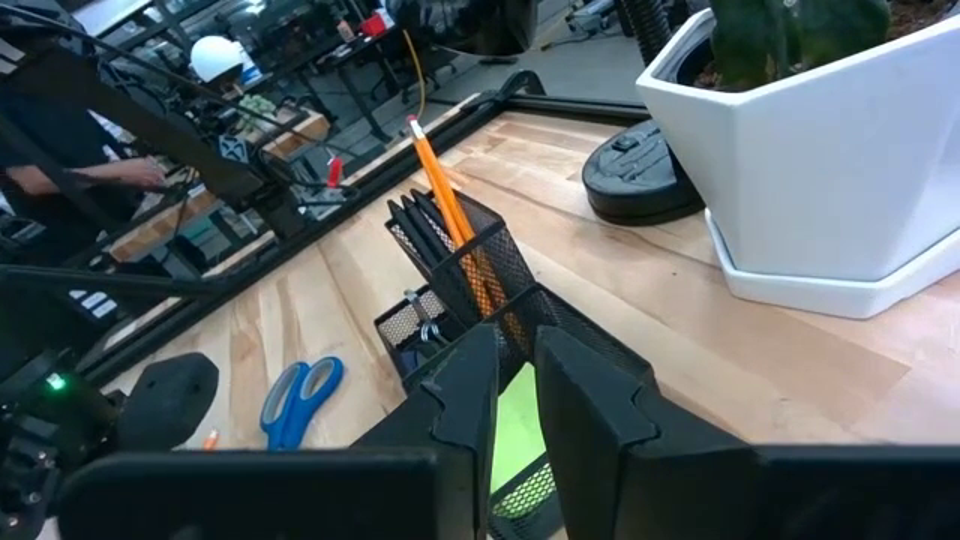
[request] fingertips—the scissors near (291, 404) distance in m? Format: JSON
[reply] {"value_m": 0.347}
